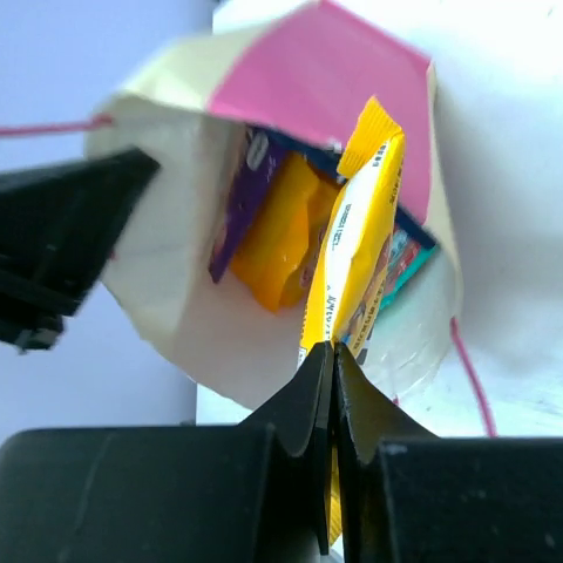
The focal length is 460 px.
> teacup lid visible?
no
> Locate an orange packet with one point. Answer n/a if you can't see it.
(283,232)
